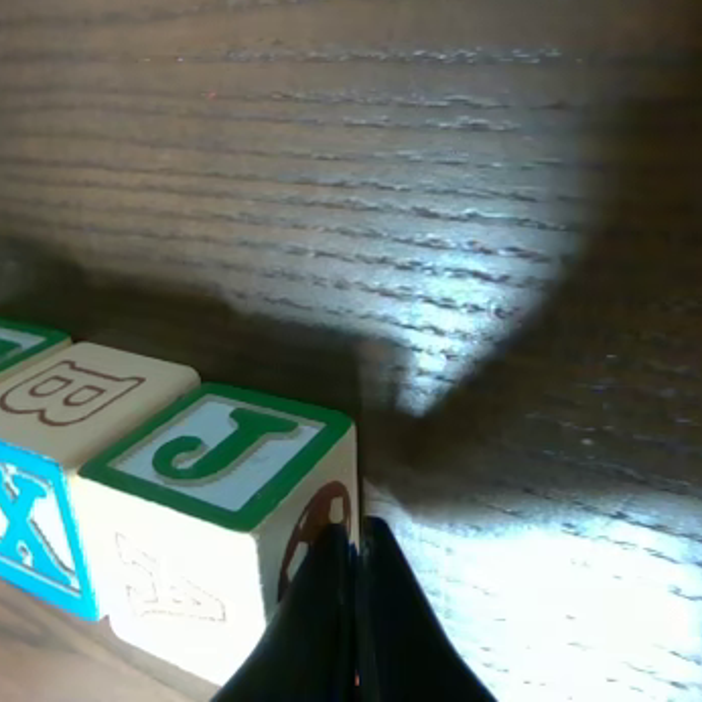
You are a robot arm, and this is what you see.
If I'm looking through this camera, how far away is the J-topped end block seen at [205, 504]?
3 inches
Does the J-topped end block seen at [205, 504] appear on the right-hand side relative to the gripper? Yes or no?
No
